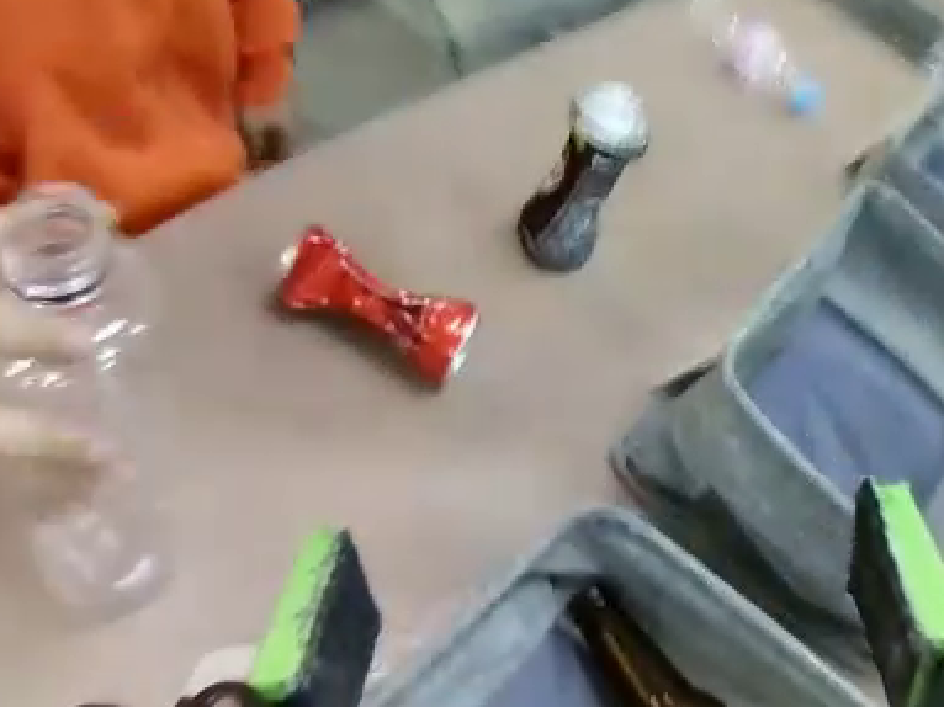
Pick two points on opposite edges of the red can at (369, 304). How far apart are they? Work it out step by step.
True size: about 12.3 cm
Endpoints: (282, 260), (466, 354)
Size in pixels = sqrt((466 - 282)^2 + (354 - 260)^2) = 207 px
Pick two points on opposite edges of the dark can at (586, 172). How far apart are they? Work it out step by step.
True size: about 14.0 cm
Endpoints: (541, 270), (628, 84)
Size in pixels = sqrt((628 - 541)^2 + (270 - 84)^2) = 205 px
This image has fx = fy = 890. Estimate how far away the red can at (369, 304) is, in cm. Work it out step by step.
Distance from the camera = focal length * true size / size in pixels = 890 * 12.3 / 207 = 52.9 cm
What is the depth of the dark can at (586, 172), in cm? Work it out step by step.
Distance from the camera = focal length * true size / size in pixels = 890 * 14.0 / 205 = 60.8 cm
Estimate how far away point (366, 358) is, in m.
0.528
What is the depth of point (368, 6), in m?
2.350
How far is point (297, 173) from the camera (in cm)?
61.0
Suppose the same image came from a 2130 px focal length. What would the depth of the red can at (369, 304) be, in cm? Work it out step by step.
Distance from the camera = focal length * true size / size in pixels = 2130 * 12.3 / 207 = 126.6 cm
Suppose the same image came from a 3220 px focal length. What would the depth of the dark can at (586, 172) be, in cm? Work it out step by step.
Distance from the camera = focal length * true size / size in pixels = 3220 * 14.0 / 205 = 219.9 cm
